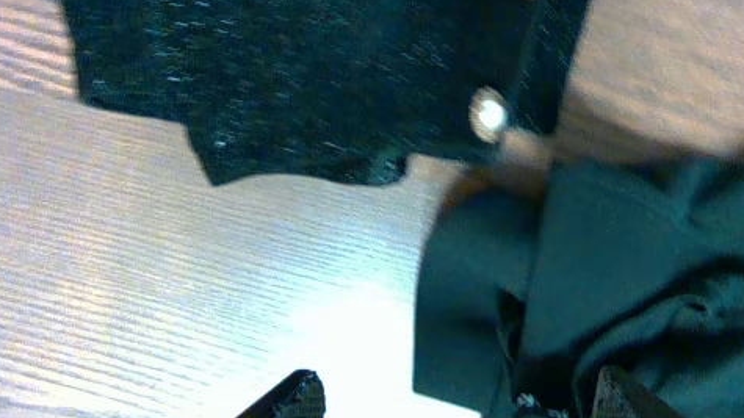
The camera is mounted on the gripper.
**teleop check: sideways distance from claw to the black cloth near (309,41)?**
6.8 centimetres left

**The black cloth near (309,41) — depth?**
25.0 centimetres

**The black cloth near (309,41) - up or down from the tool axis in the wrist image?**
up

